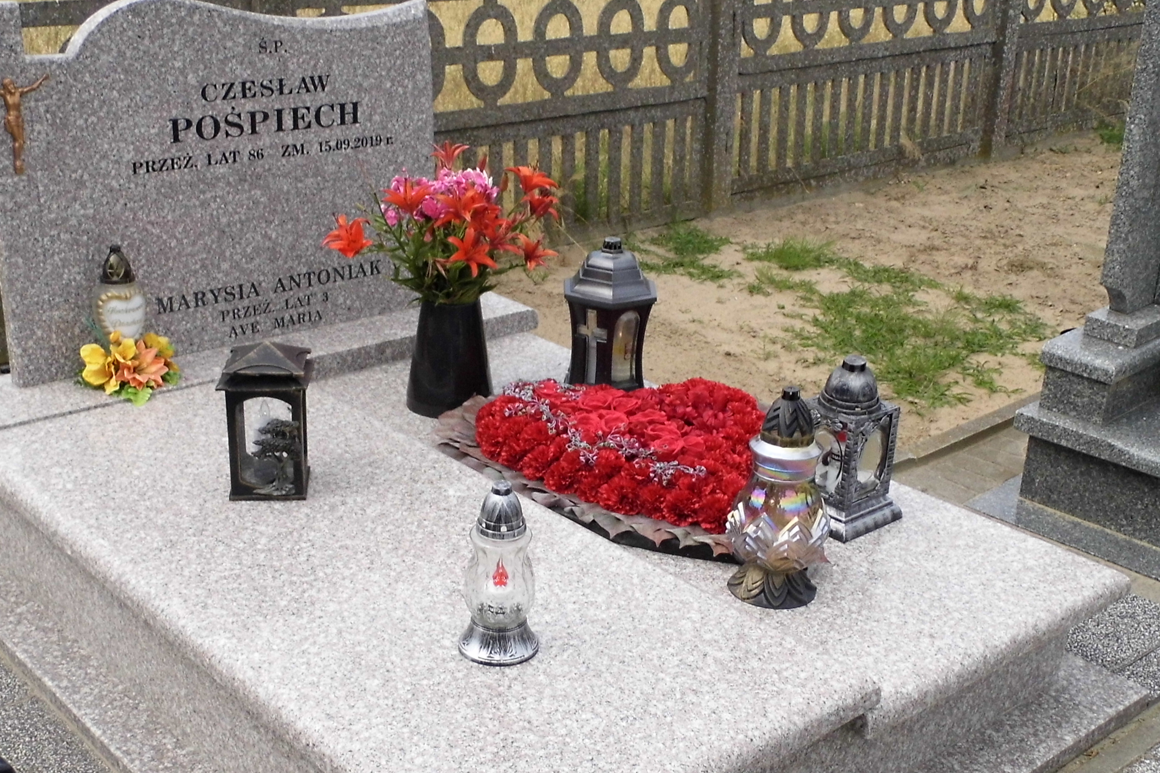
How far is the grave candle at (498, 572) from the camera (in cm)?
215.0
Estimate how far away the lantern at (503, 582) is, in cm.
215.0
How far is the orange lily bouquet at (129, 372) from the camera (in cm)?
319.2
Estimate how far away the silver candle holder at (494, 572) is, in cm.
215.0
